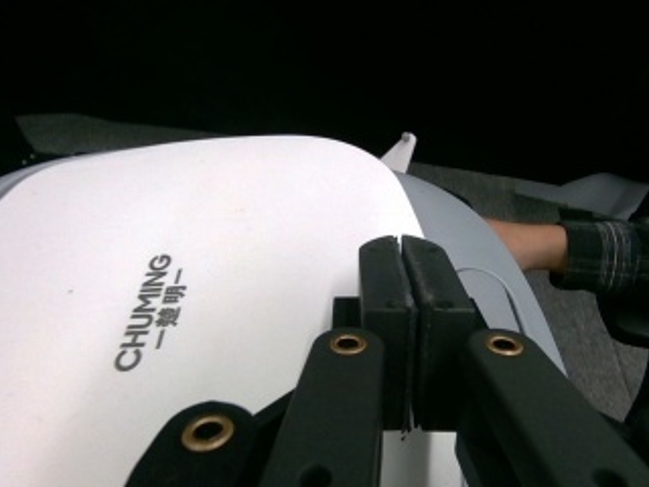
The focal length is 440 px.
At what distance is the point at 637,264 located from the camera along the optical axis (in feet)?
1.18

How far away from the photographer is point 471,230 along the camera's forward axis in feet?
0.53

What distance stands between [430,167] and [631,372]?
87.2cm

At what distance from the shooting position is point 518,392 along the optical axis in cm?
5.9

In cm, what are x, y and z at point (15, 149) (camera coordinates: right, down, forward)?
(-101.0, -31.0, 151.8)

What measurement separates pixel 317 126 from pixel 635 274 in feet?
3.66

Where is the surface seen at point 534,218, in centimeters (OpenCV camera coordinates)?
(71.1, -8.6, 143.6)

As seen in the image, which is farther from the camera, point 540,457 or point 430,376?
point 430,376

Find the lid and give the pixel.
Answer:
[134,305]

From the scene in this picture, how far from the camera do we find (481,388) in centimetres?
6.4

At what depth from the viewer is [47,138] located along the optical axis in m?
1.65

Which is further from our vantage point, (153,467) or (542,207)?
(542,207)

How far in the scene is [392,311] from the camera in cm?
8.0

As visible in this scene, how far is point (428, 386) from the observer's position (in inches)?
3.19

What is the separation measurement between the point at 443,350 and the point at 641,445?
0.03m

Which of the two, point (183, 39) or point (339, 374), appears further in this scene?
point (183, 39)

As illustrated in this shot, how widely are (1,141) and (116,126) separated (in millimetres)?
366

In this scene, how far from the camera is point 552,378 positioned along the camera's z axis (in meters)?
0.06
